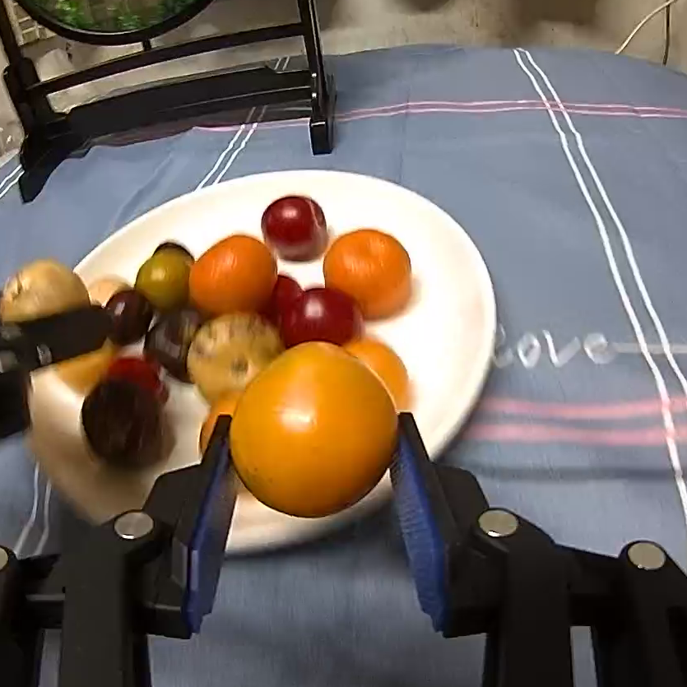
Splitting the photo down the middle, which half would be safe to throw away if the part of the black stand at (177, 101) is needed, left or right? right
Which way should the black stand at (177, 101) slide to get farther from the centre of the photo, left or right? left
